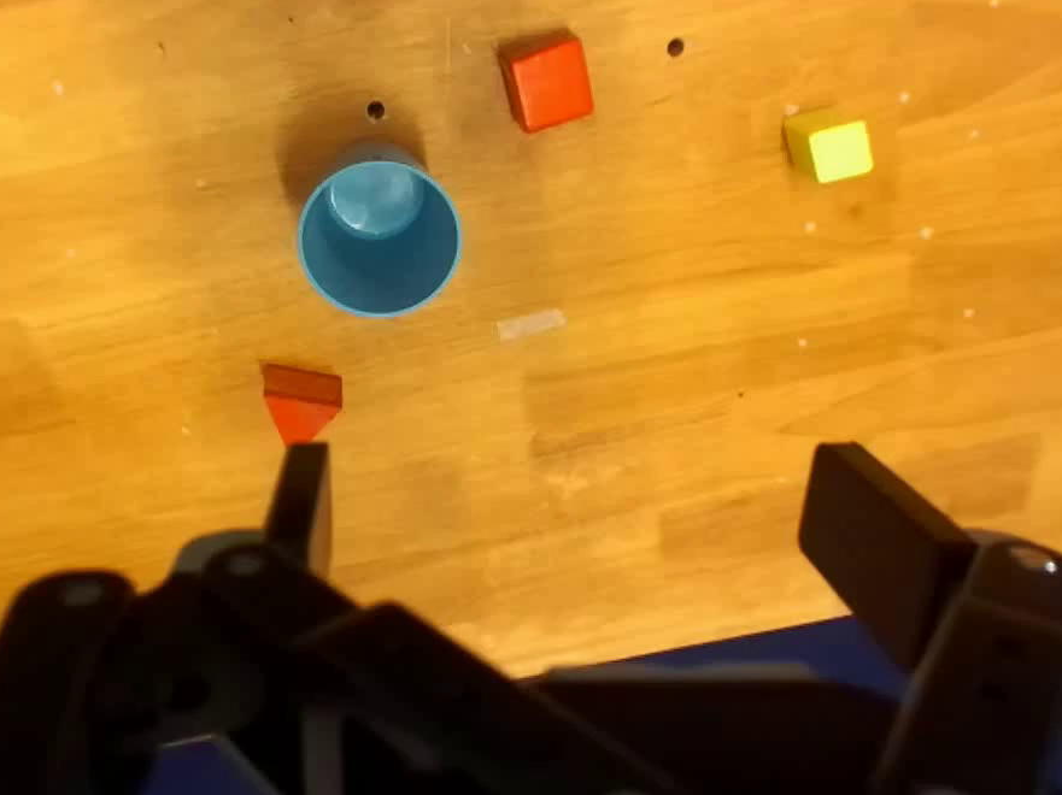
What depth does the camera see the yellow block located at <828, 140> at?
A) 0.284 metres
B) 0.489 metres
B
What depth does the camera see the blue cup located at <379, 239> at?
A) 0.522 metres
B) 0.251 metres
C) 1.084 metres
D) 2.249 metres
A
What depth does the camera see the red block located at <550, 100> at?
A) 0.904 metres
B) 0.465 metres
B
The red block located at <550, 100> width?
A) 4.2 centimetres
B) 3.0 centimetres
A
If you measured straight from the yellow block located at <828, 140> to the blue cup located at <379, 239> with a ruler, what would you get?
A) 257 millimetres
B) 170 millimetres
A
